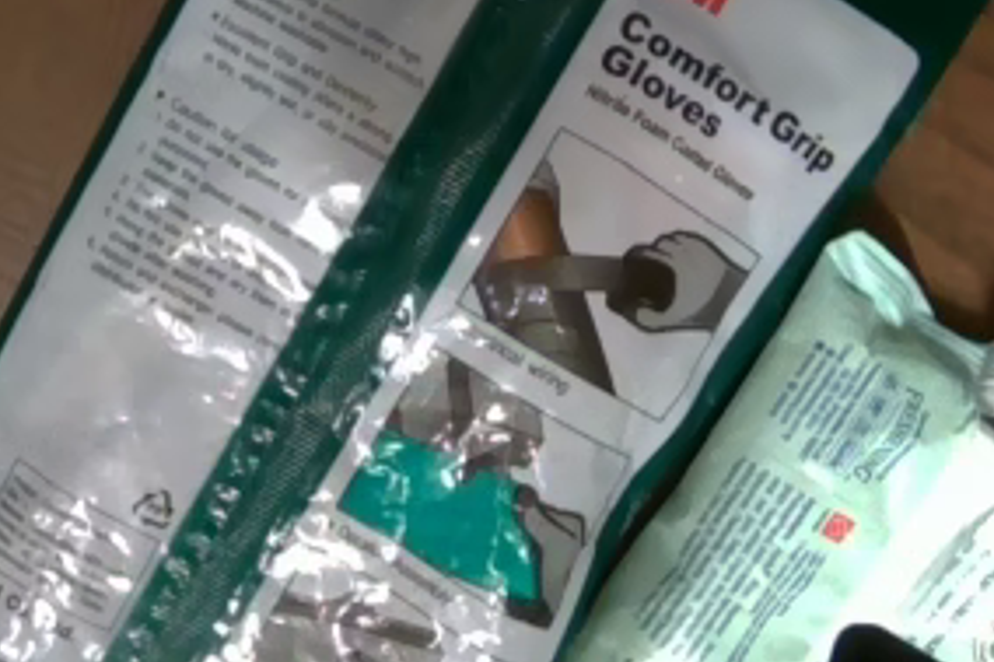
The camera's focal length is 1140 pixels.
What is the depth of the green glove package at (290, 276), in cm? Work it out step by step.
Physical size ≈ 12.8 cm
Endpoints: (92, 154), (646, 496)
Apparent size = sqrt((646 - 92)^2 + (496 - 154)^2) = 651 px
Depth = focal length * physical size / apparent size = 1140 * 12.8 / 651 = 22.4 cm
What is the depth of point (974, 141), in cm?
22.8
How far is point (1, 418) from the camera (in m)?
0.233
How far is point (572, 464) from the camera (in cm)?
22.0
